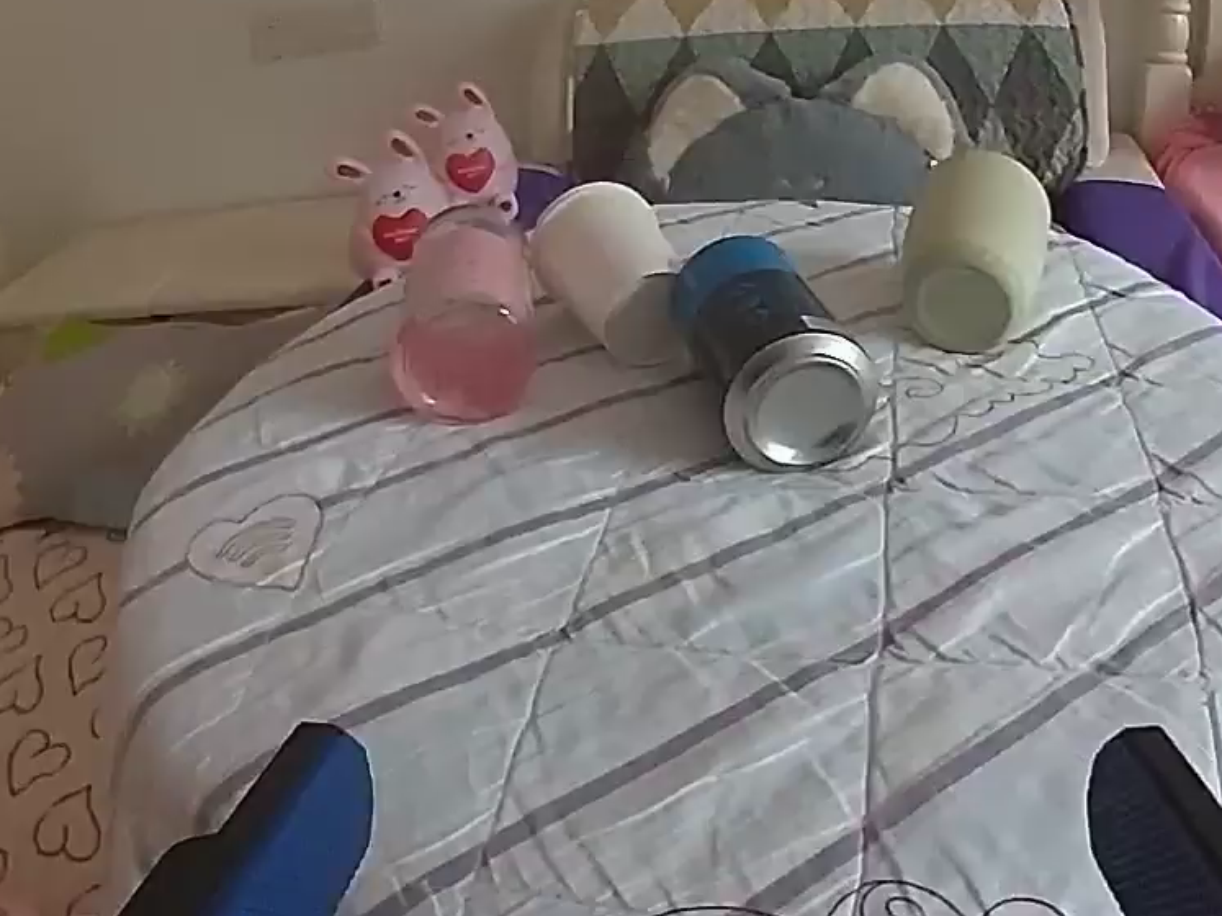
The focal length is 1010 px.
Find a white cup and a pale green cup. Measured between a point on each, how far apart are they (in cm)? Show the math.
White cup: pixel (604, 260), depth ≈ 48.6 cm
Pale green cup: pixel (977, 216), depth ≈ 47.7 cm
Gap across the image ≈ 18.5 cm
Depth gap = 48.6 - 47.7 = 0.9 cm
Straight-line distance = √(gap across the image² + depth gap²) = √(18.5² + 0.9²) = 18.5 cm
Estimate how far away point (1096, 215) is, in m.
1.02
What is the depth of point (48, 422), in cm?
115.4
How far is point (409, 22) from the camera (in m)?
1.43
